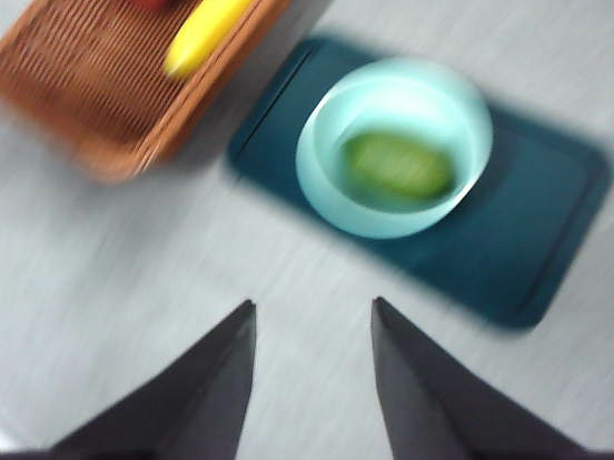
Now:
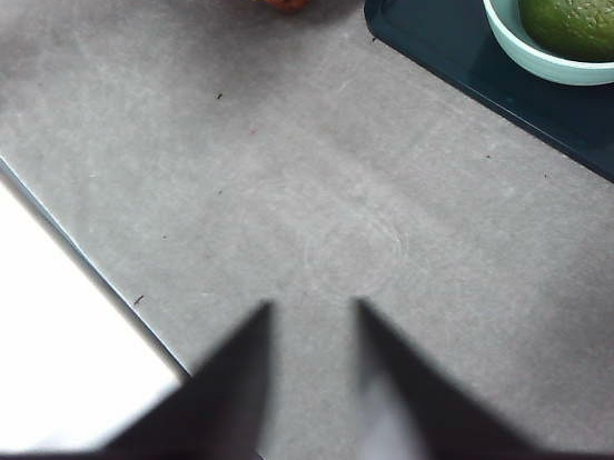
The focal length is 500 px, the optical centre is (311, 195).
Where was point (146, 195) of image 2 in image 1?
[37, 355]
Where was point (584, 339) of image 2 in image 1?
hidden
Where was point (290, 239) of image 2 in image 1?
hidden
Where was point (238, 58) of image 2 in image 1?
[115, 212]
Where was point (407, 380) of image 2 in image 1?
on the gripper
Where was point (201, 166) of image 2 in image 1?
[88, 321]
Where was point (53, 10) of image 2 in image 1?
out of view
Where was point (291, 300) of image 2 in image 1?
hidden
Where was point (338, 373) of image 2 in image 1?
out of view
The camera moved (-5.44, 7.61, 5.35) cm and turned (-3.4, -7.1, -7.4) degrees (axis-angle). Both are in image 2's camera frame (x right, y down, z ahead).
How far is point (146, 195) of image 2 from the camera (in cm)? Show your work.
Same point in image 1: (37, 355)
Lens distortion: small
Without the rotation = (37, 355) rotated by (3.4, 7.1, 7.4) degrees = (101, 285)
Parallax in y = 285 - 195 = 90 px
Pixels from centre = 285 - 195 = 90 px
Depth = (focal length × move down - pixels from centre × move ahead) / parallax = (500 × 7.61 - 90 × 5.35) / 90 = (3805 - 481.5) / 90 = 3323.5 / 90 = 36.9 cm
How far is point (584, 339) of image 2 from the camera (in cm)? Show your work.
Same point in image 1: hidden, so can't triangulate
Depth ≈ 27.0 cm
